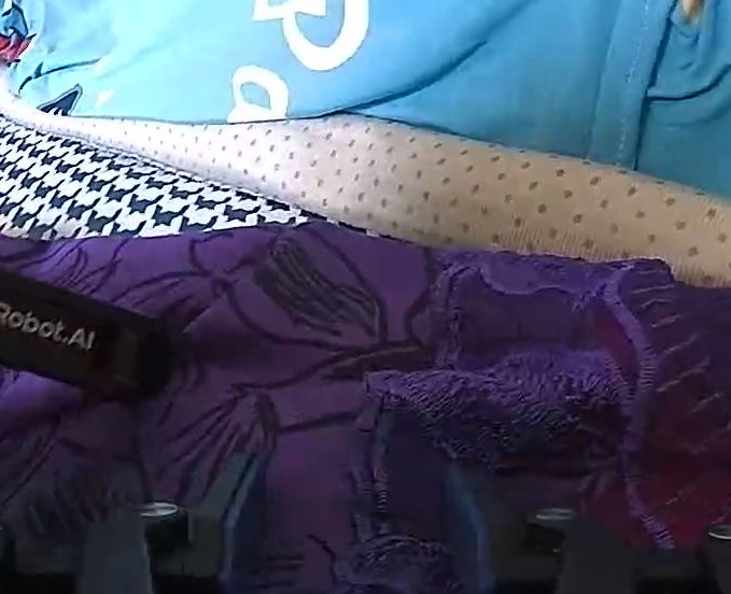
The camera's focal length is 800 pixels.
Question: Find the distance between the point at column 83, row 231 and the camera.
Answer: Estimated at 13.8 inches.

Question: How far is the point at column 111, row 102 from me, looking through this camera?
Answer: It's 17.4 inches away.

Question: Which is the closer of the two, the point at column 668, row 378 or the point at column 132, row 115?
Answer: The point at column 668, row 378 is nearer the lens.

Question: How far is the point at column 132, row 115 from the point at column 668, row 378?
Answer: roughly 13.6 inches

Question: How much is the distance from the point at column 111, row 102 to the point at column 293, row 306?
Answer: 10.8 inches

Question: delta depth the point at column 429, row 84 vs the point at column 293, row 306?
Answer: Depth difference is 3.0 inches.

